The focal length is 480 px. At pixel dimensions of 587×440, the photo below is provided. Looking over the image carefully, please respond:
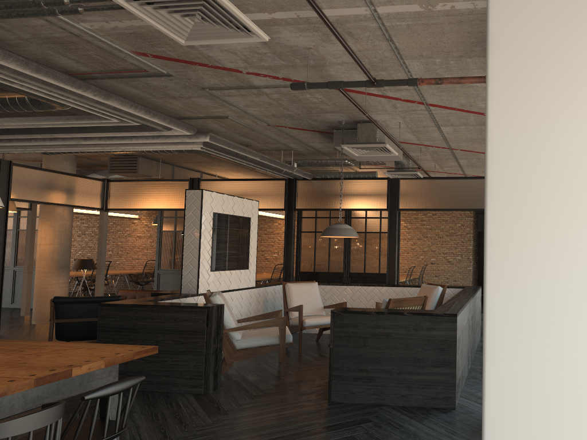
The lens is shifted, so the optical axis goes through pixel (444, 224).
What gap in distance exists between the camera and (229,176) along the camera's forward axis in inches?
440

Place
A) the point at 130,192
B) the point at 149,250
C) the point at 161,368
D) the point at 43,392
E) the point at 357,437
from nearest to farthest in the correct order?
the point at 43,392
the point at 357,437
the point at 161,368
the point at 130,192
the point at 149,250

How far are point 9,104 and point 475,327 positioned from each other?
18.8ft

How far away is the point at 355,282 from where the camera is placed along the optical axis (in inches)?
384

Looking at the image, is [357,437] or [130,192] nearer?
[357,437]

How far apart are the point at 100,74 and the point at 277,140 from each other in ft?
9.39

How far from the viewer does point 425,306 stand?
5.10 m

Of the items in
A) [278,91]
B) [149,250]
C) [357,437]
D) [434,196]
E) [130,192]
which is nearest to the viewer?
[357,437]

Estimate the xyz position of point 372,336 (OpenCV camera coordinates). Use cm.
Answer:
(-64, 100, 430)

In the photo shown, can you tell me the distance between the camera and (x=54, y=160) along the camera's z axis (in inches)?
342

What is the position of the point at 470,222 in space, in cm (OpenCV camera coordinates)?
(71, -6, 1325)

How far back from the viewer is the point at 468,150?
8.06 metres

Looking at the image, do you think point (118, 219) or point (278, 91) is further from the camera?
point (118, 219)

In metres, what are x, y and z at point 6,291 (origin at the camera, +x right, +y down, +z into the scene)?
(-9.97, 1.51, 10.85)

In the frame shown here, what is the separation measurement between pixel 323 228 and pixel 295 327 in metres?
3.64

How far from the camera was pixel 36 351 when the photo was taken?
2629mm

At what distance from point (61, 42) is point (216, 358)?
309 centimetres

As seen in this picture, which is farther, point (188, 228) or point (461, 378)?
point (188, 228)

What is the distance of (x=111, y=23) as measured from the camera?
145 inches

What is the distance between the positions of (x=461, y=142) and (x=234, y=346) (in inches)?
171

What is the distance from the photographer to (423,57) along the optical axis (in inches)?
167

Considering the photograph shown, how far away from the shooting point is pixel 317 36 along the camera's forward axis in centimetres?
386

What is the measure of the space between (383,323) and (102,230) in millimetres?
8053
